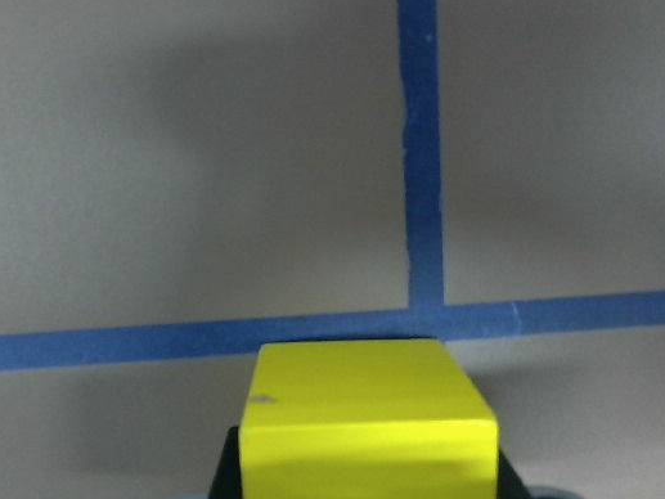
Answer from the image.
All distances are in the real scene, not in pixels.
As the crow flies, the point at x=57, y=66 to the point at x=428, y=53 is 3.7 in.
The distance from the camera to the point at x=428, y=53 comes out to 6.0 in.
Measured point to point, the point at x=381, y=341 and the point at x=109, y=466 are 3.3 in apart.
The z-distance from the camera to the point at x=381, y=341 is 6.4 in.
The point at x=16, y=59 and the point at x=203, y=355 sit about 3.5 in from each other.
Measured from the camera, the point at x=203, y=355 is 6.4 in away.
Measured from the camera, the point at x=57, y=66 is 5.8 in away.
